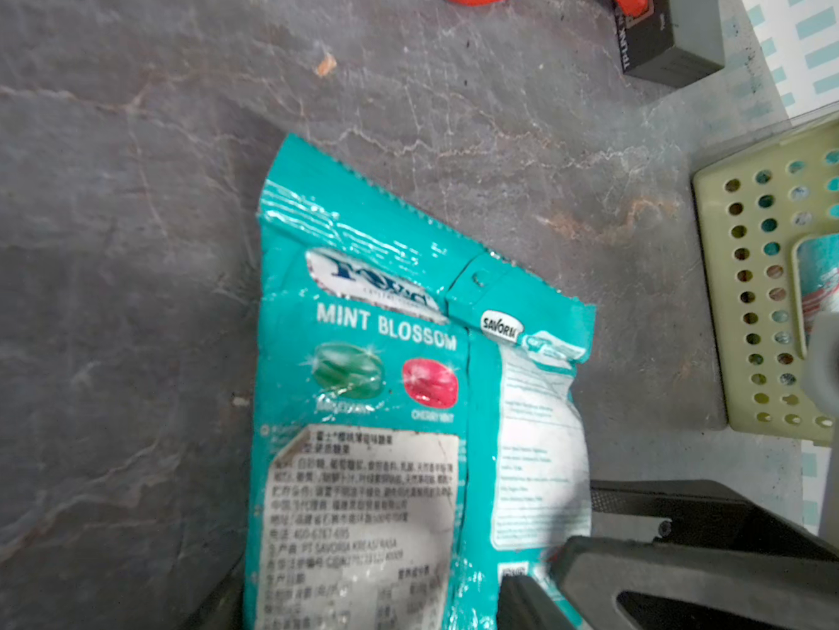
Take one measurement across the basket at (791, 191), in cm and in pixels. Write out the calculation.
Real span ≈ 19.6 cm
Opposite edges: (777, 436), (786, 132)
Apparent span = √((786 − 777)² + (436 − 132)²) = 304 px
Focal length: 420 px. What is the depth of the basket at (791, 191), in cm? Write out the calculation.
Depth = focal length × real span / apparent span = 420 × 19.6 / 304 = 27.1 cm
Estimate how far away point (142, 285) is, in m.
0.089
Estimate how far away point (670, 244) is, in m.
0.276
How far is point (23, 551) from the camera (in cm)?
7.6
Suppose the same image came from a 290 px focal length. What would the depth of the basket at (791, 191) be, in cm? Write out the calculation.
Depth = focal length × real span / apparent span = 290 × 19.6 / 304 = 18.7 cm
